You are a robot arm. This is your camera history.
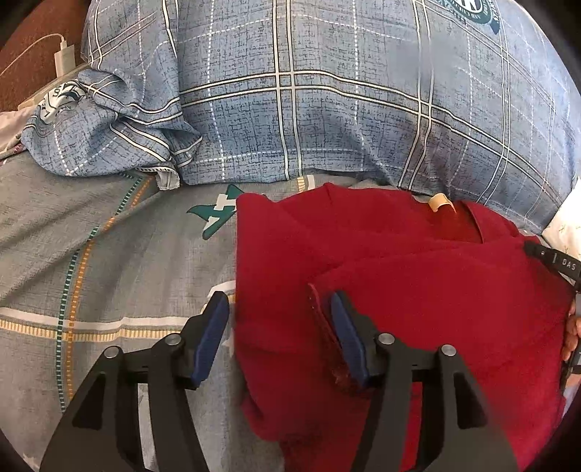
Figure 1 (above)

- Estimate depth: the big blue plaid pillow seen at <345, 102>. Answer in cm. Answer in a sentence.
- The depth is 17.9cm.
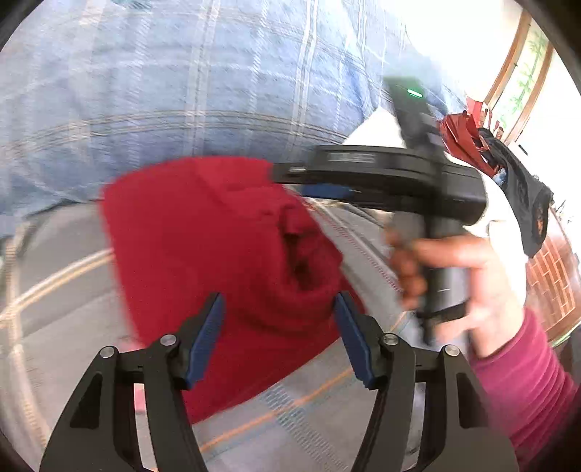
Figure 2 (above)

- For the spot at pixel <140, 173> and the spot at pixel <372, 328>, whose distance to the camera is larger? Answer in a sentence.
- The spot at pixel <140, 173> is farther.
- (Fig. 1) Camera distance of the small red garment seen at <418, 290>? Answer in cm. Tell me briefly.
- 11.8cm, roughly.
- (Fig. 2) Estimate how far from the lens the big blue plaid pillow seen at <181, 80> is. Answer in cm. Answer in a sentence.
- Its depth is about 19.1cm.
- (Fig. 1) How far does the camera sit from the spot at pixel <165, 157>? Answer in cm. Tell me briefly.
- Somewhere near 18.9cm.
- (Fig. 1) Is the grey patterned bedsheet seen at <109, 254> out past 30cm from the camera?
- no
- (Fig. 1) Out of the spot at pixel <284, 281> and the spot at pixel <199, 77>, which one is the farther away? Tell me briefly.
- Looks like the spot at pixel <199, 77>.
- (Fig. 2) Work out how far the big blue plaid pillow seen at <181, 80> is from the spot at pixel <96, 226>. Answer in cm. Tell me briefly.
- Just about 19.1cm.
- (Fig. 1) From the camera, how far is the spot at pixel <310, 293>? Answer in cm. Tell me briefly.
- 11.5cm from the camera.
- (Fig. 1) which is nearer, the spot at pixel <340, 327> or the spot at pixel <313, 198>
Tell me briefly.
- the spot at pixel <340, 327>
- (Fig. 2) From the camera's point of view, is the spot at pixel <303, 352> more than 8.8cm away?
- yes
